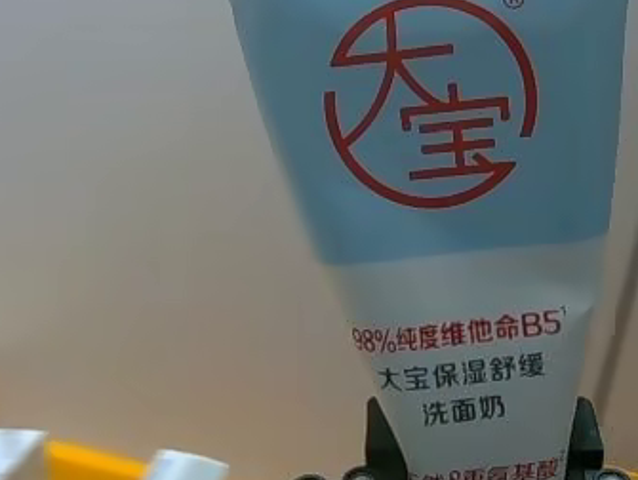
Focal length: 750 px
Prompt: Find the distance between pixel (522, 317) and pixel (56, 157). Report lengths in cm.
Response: Approximately 42.2 centimeters

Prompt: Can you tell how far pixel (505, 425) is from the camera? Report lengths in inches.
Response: Approximately 5.7 inches

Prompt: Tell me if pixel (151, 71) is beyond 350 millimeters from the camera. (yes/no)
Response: Yes

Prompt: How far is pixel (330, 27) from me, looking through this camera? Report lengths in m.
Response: Approximately 0.135 meters

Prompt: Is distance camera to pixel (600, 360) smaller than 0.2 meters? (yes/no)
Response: No

